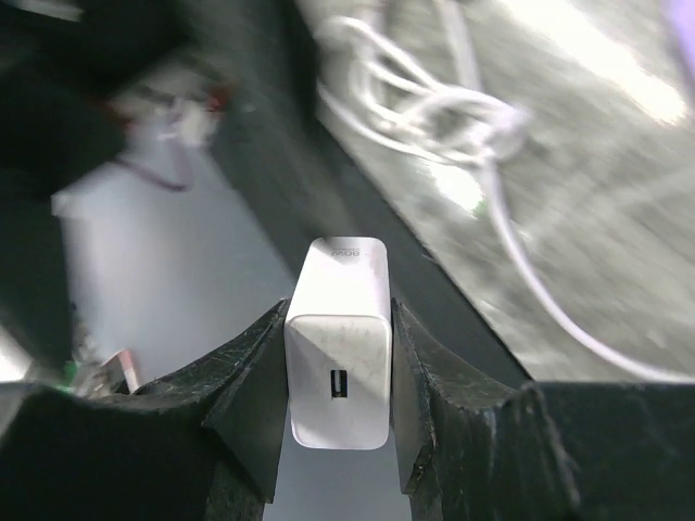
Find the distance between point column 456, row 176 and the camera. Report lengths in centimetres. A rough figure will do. Approx. 31 cm
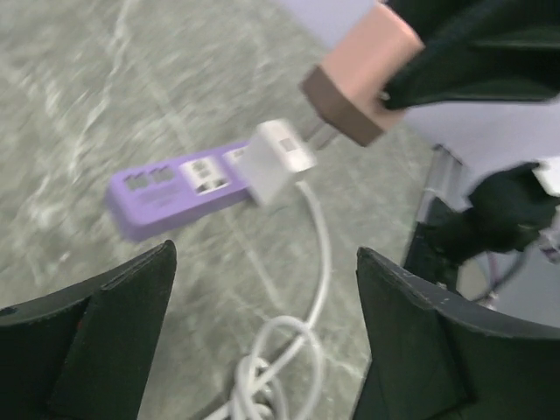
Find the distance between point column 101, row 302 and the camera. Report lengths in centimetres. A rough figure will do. Approx. 9 cm
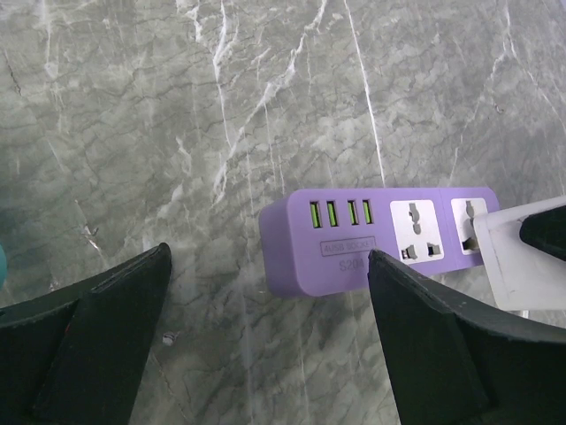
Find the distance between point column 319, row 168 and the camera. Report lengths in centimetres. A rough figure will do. Approx. 20 cm
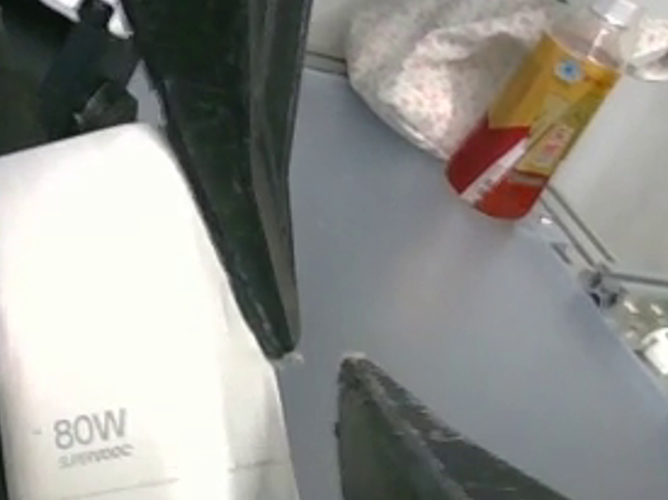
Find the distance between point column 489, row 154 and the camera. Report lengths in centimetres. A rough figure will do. Approx. 74 cm
